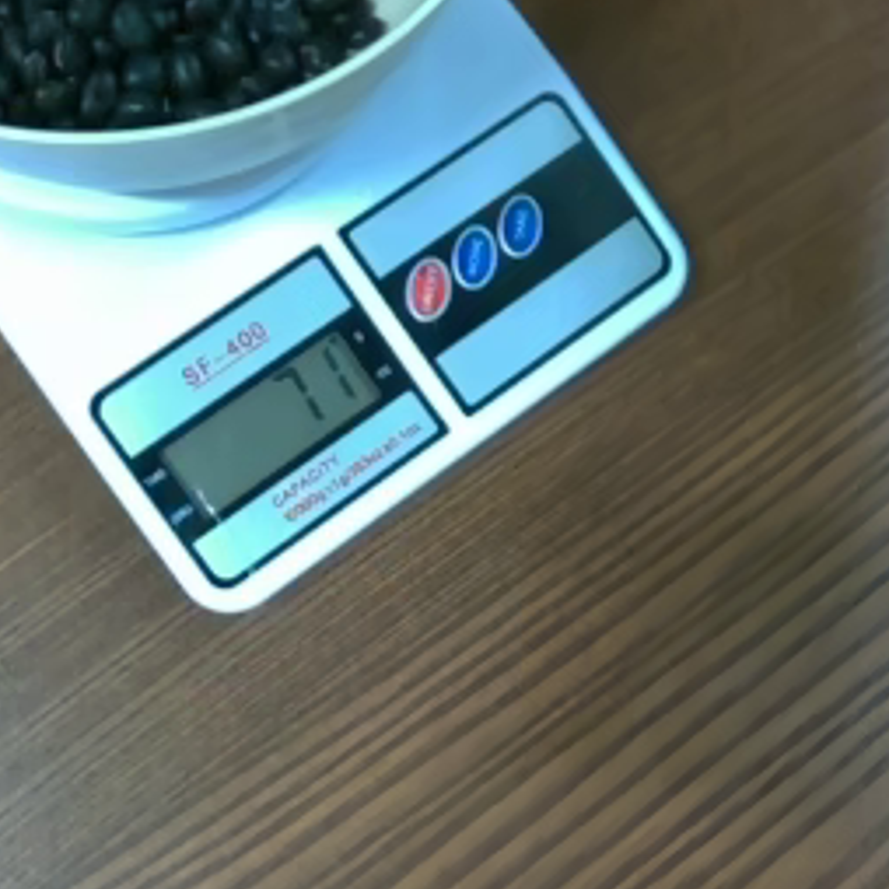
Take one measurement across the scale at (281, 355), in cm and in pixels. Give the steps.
Real size ≈ 14.9 cm
Edges: (32, 370), (524, 24)
Apparent size = √((524 − 32)² + (370 − 24)²) = 601 px
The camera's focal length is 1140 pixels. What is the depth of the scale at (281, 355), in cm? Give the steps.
Distance = focal length × real size / apparent size = 1140 × 14.9 / 601 = 28.3 cm
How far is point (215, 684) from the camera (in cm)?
27.9
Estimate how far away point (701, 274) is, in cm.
30.7
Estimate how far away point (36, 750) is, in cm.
27.3
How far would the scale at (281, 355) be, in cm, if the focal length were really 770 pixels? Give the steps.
Distance = focal length × real size / apparent size = 770 × 14.9 / 601 = 19.1 cm
